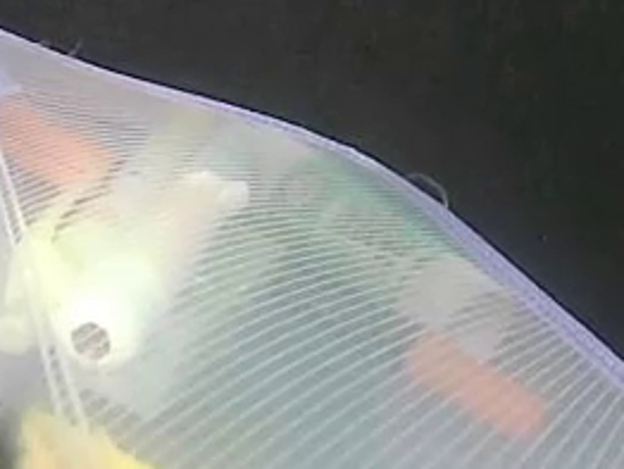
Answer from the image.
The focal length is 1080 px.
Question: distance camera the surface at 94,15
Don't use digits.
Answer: Eleven inches

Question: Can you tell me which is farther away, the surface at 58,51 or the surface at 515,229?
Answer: The surface at 515,229

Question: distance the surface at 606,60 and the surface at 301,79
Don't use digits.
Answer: Three inches

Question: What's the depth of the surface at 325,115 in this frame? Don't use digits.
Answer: Twelve inches

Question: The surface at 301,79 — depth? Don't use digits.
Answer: Eleven inches

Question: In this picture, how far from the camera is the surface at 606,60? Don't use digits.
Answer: Thirteen inches

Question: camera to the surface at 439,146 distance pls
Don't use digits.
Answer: Twelve inches

